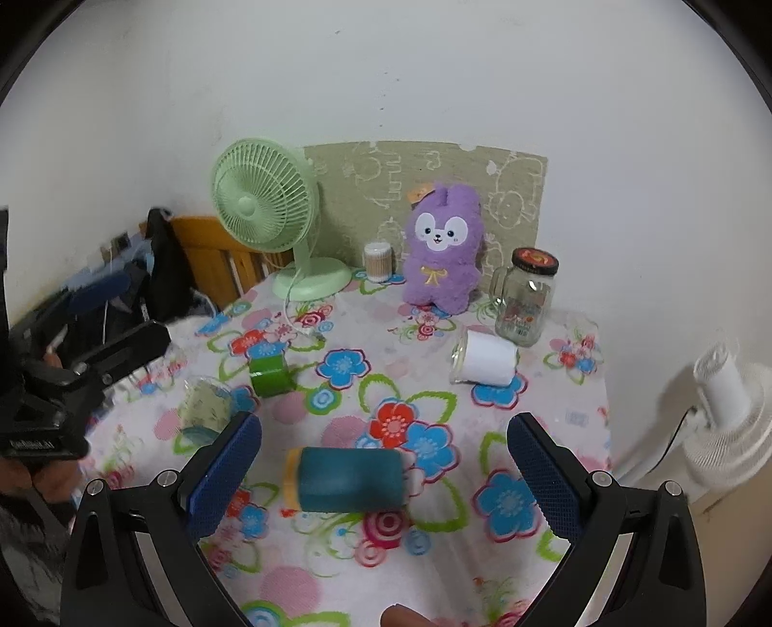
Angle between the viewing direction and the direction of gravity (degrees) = 55
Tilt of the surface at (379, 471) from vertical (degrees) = 78
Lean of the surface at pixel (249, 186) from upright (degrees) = 10
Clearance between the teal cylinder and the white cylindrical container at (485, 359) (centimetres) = 14.3
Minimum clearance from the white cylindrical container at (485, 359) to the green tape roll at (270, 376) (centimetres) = 21.0
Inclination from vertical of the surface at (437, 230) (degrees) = 34
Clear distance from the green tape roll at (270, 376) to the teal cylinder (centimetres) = 12.6
